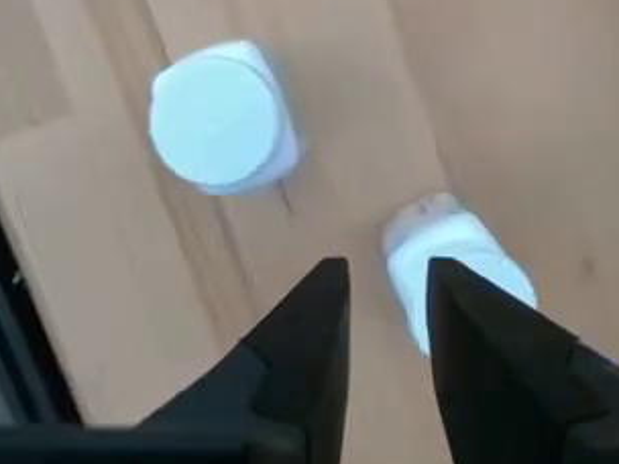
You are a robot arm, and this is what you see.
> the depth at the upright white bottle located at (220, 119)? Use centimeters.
roughly 19.6 centimeters
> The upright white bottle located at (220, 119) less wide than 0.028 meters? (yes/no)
no
